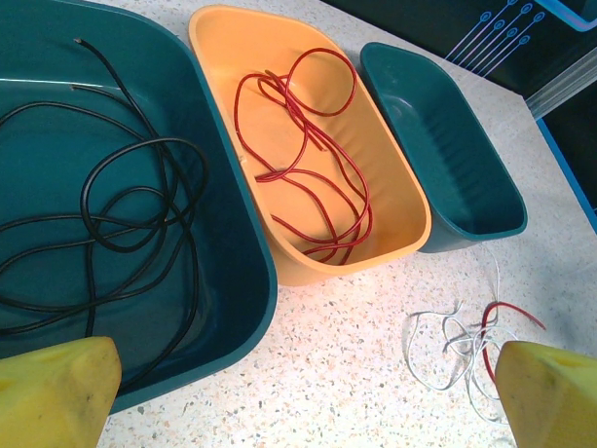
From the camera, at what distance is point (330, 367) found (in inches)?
11.10

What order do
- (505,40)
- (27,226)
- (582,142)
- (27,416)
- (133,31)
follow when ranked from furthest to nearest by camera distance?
(582,142)
(505,40)
(133,31)
(27,226)
(27,416)

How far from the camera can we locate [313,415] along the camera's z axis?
0.26 m

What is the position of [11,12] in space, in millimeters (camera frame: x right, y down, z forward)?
(-173, -127, 226)

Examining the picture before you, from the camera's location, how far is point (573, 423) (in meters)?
0.07

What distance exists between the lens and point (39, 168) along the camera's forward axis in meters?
0.24

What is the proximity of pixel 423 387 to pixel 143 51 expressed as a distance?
34.3cm

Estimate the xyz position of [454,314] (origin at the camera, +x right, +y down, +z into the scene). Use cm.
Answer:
(15.5, 9.0, 37.5)

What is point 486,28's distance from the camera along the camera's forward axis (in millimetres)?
633

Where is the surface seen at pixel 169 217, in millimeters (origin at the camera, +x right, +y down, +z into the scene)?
(-92, -4, 272)

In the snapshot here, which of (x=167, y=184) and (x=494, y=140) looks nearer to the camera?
(x=167, y=184)

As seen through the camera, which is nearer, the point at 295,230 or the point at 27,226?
the point at 27,226

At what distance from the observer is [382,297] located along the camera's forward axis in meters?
0.34

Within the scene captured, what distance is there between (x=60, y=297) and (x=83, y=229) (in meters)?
0.04

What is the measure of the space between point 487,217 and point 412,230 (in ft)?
0.56

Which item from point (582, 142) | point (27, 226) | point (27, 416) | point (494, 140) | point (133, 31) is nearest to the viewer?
point (27, 416)

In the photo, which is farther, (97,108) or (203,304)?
(97,108)

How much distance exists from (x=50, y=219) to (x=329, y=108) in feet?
0.89

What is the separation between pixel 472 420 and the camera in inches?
12.77

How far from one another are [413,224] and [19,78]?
0.31 metres

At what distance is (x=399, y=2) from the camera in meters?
0.57

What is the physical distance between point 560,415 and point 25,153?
0.968 feet

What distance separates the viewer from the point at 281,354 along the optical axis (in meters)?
0.27
